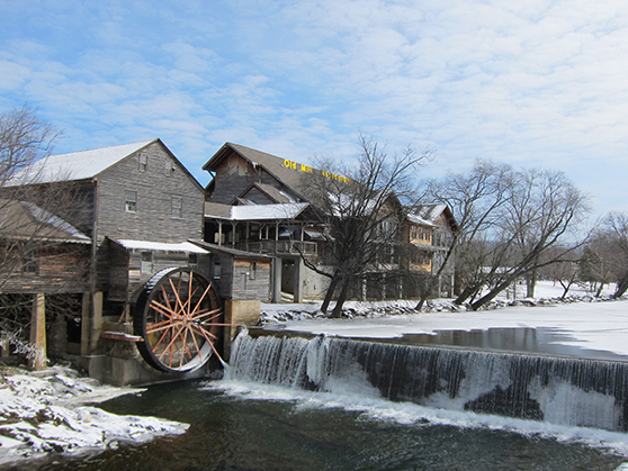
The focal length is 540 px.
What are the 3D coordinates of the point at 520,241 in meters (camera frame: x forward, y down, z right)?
(46.53, 0.50, 18.17)

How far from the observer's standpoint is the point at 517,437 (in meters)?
12.2

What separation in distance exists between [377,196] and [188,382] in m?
13.3

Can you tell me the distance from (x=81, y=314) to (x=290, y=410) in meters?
9.62

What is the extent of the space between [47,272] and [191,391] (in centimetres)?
648

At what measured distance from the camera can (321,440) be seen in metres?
12.3

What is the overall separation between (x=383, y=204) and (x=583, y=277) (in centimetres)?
4512

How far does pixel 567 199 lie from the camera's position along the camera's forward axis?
40474 mm

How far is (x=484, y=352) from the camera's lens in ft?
49.3

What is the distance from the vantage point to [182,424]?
13.9 metres

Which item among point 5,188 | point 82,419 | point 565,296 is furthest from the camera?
point 565,296

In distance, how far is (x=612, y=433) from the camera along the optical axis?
12.1 metres

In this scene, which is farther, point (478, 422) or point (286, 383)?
point (286, 383)

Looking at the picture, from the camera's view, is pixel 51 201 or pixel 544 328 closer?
pixel 51 201

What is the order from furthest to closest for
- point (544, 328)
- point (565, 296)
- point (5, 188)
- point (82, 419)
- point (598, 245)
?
1. point (598, 245)
2. point (565, 296)
3. point (544, 328)
4. point (5, 188)
5. point (82, 419)

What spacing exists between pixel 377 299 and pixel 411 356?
18.2 metres

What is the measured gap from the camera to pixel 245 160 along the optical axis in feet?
124

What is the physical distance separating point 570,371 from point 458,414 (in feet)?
10.1

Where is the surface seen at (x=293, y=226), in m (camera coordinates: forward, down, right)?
(32.44, -0.53, -1.25)

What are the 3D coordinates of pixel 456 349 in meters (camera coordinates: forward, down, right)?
(15.98, 3.44, 4.31)

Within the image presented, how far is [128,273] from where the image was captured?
1962cm

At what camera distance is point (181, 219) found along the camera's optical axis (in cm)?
2295

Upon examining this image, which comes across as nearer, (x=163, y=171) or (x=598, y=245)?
(x=163, y=171)
